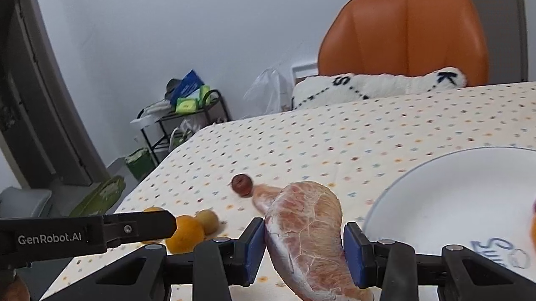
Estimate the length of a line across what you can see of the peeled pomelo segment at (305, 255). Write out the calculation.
Physical span ~ 2.9 cm
Edges: (274, 266), (341, 243)
Span in the image = sqrt((341 - 274)**2 + (266 - 243)**2) = 71 px
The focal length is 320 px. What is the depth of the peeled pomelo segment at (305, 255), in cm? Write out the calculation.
Depth = focal length * physical span / span in the image = 320 * 2.9 / 71 = 13.1 cm
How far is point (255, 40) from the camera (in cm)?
175.4
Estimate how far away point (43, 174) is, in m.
2.737
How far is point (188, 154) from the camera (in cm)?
52.1
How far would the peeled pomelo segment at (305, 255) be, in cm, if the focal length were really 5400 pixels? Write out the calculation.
Depth = focal length * physical span / span in the image = 5400 * 2.9 / 71 = 220.6 cm
